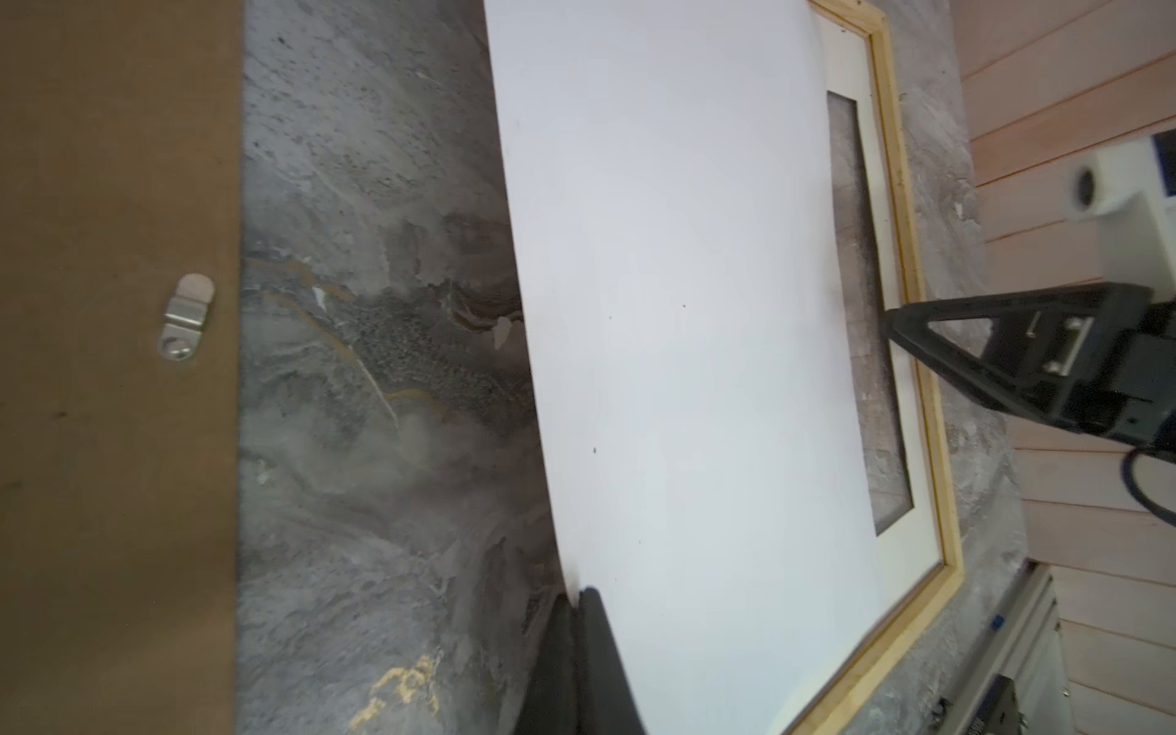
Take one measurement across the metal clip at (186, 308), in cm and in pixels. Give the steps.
Physical size ≈ 2.3 cm
Edge pixels: (172, 360), (197, 274)
Size in the image = √((197 − 172)² + (360 − 274)²) = 90 px
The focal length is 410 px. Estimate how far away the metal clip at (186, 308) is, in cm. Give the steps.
Distance = focal length × physical size ÷ size in the image = 410 × 2.3 ÷ 90 = 10.5 cm
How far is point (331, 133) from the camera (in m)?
0.138
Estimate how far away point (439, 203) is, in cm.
15.5
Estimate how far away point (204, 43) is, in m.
0.121
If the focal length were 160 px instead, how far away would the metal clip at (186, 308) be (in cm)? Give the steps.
Distance = focal length × physical size ÷ size in the image = 160 × 2.3 ÷ 90 = 4.1 cm
